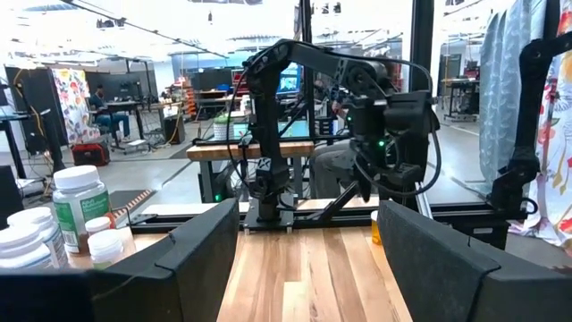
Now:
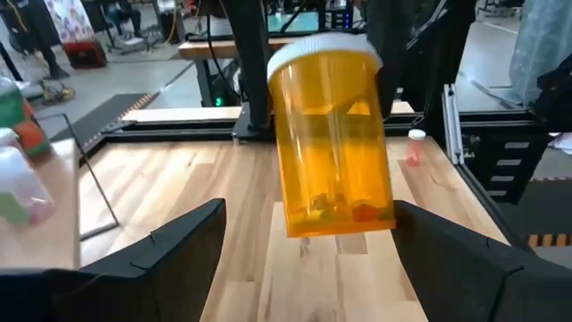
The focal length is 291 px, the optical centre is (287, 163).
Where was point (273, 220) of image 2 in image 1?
[285, 297]
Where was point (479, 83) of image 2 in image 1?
[457, 178]
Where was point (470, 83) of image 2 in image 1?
[449, 179]
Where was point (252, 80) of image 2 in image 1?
moved
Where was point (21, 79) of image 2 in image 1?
[24, 176]
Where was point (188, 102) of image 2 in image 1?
[186, 198]
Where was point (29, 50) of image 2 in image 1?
[40, 150]
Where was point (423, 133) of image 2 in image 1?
hidden
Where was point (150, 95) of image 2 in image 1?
[149, 191]
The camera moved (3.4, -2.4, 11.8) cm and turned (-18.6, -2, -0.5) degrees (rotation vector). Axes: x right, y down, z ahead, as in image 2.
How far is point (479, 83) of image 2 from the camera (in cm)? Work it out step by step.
In image 1: (457, 178)
Lens distortion: small
Corrected for the turn = (457, 178) rotated by (18.6, 2, 0.5) degrees = (478, 82)
Parallax in x = 478 - 479 = -1 px, too small to triangulate
Depth by eye ≈ 295.1 cm
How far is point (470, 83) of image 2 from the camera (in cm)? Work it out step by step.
In image 1: (449, 179)
Lens distortion: small
Corrected for the turn = (449, 179) rotated by (18.6, 2, 0.5) degrees = (469, 83)
Parallax in x = 469 - 470 = -1 px, too small to triangulate
Depth by eye ≈ 298.4 cm
